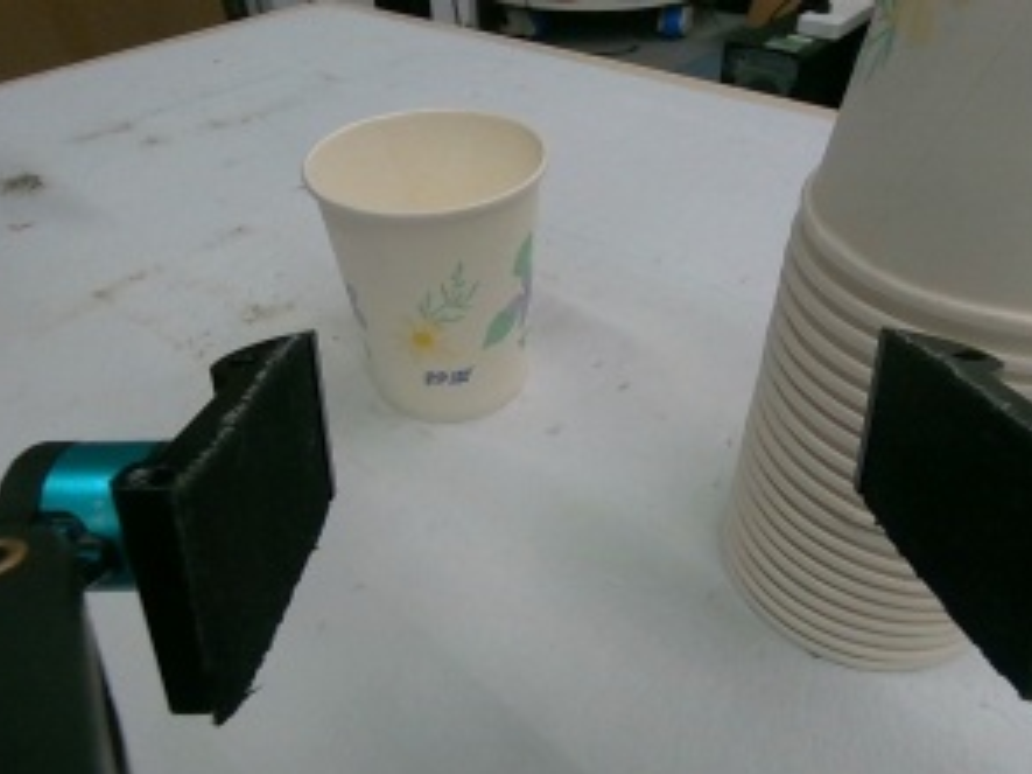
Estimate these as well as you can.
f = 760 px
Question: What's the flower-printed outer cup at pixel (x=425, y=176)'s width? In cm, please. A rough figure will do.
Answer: 5 centimetres.

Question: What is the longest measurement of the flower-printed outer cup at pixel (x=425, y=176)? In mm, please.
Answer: 98 millimetres.

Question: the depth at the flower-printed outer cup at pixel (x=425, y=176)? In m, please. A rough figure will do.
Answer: 0.25 metres.

